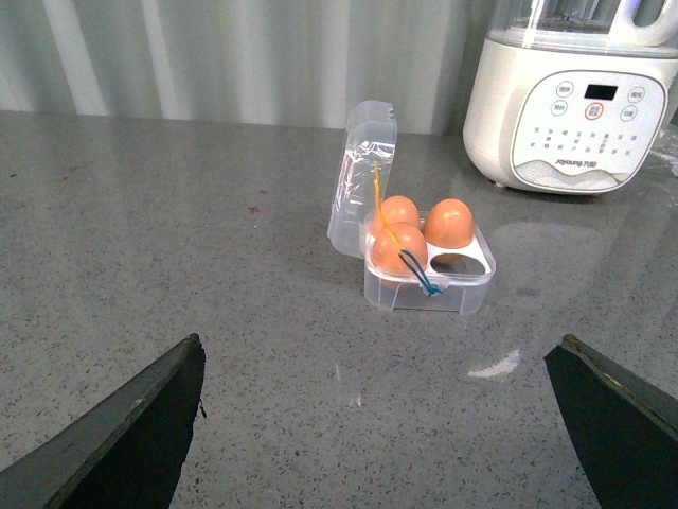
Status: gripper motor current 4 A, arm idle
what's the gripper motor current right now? 4 A
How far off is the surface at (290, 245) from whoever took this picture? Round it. About 40cm.
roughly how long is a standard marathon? A marathon is about 42.2 km long.
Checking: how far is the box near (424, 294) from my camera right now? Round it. About 31cm.
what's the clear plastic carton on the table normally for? It's for holding and protecting eggs.
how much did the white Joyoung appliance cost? Can't tell from the photo.
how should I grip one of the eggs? Gently, with light, even pressure.
